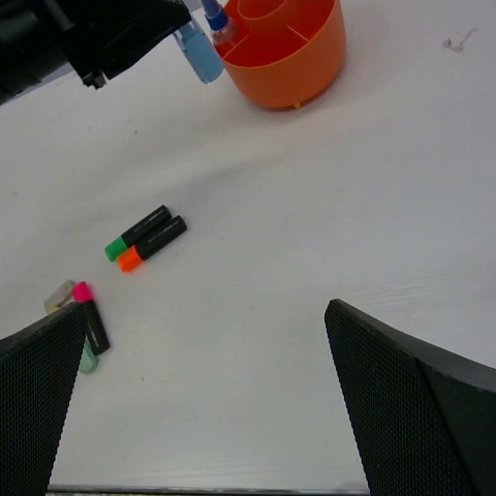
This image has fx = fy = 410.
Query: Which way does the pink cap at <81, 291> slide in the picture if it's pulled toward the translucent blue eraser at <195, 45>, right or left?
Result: Right.
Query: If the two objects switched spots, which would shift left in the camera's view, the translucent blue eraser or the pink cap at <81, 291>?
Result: The translucent blue eraser.
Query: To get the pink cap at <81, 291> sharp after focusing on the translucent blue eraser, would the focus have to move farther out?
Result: Yes.
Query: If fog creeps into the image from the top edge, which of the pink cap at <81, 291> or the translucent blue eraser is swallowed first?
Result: The translucent blue eraser.
